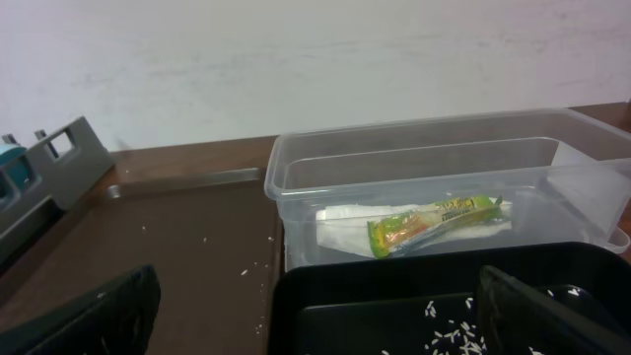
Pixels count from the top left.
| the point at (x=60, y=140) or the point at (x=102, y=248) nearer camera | the point at (x=102, y=248) |
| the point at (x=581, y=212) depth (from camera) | 32.9 centimeters |
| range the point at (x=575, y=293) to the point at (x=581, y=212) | 10.5 centimeters |
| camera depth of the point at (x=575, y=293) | 26.6 centimeters |
